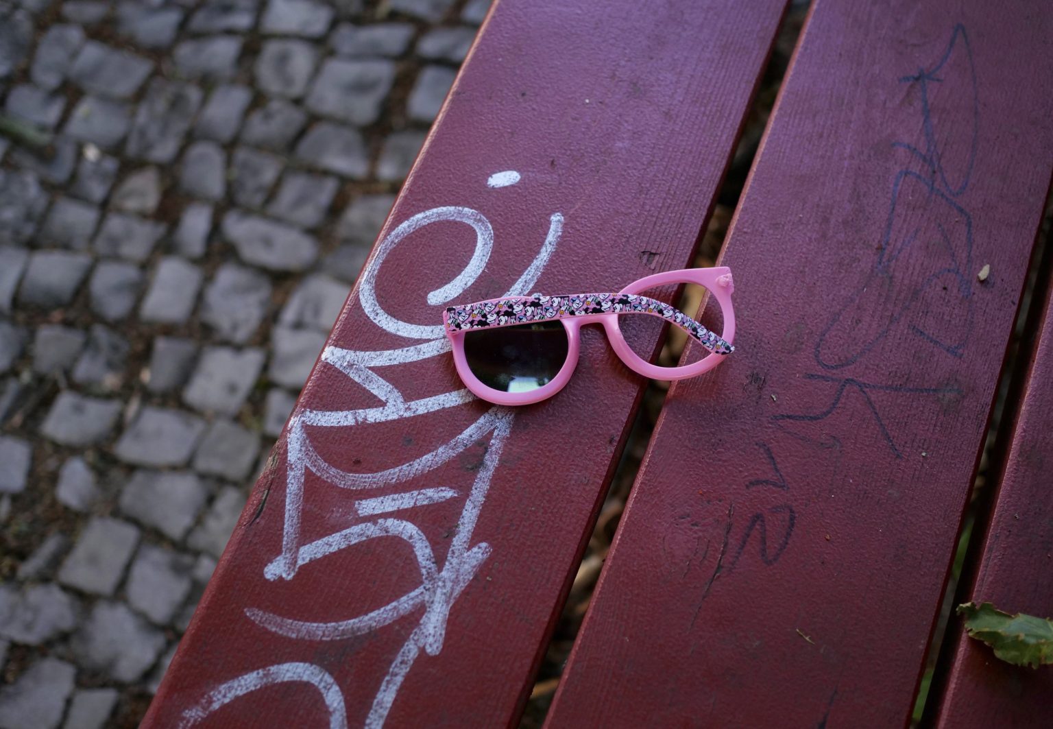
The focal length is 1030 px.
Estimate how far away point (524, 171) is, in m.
0.497
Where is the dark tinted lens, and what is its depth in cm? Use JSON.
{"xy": [516, 355], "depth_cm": 45.8}
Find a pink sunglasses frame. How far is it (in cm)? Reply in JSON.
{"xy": [613, 335], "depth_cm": 45.8}
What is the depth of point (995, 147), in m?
0.504
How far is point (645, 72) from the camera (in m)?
0.517
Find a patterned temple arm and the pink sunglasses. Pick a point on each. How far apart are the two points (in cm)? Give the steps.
Patterned temple arm: pixel (573, 308), depth ≈ 45.4 cm
Pink sunglasses: pixel (554, 334), depth ≈ 45.9 cm
Difference across the image ≈ 1.4 cm
Depth difference = 45.9 − 45.4 = 0.5 cm
Straight-line distance = √(difference across the image² + depth difference²) = √(1.4² + 0.5²) = 1.5 cm
